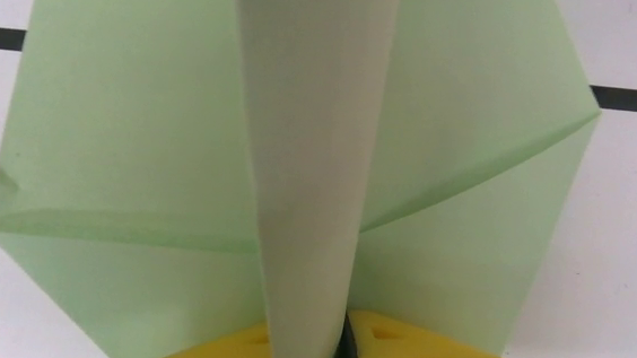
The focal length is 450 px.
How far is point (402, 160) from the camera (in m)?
0.08
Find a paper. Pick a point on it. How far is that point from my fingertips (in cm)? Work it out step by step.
Where the fingertips would meet: pixel (322, 334), depth ≈ 9.3 cm
Paper: pixel (206, 199), depth ≈ 8.7 cm
Ahead = object depth − fingertip depth = 8.7 − 9.3 = -0.6 cm
Right of the fingertips ≈ -2.3 cm
Down from the fingertips ≈ -2.9 cm
Straight-line distance = √(ahead² + right² + down²) = √((-0.6)² + (-2.3)² + (-2.9)²) = 3.7 cm
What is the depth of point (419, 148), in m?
0.08
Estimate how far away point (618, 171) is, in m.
0.08
